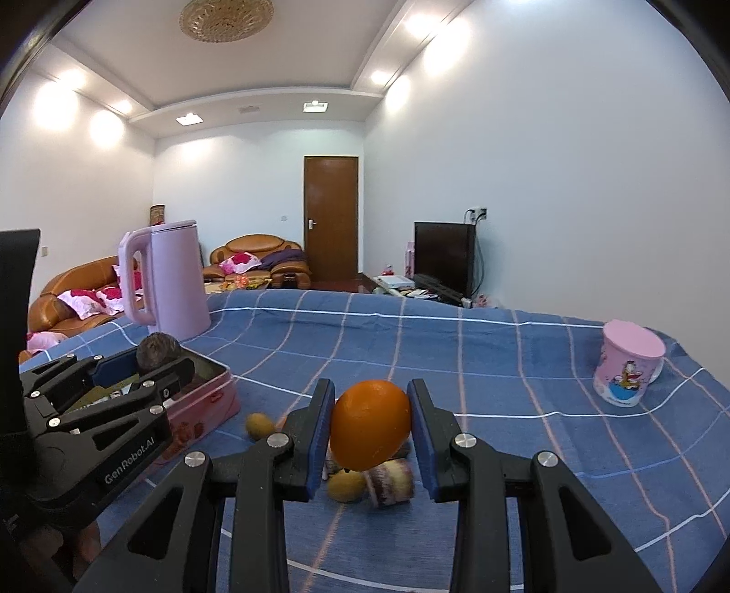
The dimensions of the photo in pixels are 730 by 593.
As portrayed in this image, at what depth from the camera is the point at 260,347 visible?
41.1 centimetres

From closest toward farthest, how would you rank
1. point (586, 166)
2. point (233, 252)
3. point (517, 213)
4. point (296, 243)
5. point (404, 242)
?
point (586, 166) → point (517, 213) → point (404, 242) → point (233, 252) → point (296, 243)

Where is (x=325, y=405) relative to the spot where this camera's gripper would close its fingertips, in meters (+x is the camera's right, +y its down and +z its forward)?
(-0.017, -0.003, -0.030)

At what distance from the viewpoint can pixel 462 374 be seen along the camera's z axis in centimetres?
34.0

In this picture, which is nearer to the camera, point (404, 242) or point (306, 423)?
point (306, 423)

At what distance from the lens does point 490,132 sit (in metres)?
1.295

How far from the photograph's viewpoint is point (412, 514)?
0.155 meters

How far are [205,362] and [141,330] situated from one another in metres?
0.314

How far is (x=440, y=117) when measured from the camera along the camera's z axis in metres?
1.769

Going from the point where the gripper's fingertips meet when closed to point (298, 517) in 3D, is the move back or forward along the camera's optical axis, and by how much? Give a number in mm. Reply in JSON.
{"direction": "forward", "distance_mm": 21}

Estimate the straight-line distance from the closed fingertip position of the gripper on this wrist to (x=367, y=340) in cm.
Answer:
27.6

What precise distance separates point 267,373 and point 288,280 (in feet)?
10.049

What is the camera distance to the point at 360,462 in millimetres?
100

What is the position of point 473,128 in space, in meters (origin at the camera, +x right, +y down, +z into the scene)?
(0.685, -1.202, 1.435)

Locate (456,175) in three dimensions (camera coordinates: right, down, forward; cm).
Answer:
(62.3, -97.5, 173.9)

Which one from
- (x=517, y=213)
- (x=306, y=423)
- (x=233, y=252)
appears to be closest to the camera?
(x=306, y=423)

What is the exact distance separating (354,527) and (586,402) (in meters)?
0.297

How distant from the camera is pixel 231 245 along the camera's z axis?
354.1 centimetres

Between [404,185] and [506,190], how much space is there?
1.542 meters

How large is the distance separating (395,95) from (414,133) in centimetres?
86.8

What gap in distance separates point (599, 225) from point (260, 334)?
1207 mm

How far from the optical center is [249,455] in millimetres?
67

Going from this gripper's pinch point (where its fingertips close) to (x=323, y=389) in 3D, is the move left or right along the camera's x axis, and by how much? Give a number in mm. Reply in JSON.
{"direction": "left", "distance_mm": 19}

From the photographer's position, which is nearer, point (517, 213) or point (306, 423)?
point (306, 423)

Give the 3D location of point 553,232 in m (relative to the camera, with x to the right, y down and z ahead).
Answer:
(0.847, -0.373, 1.038)

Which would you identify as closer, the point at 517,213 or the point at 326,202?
the point at 517,213

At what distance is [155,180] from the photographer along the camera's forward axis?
318.4cm
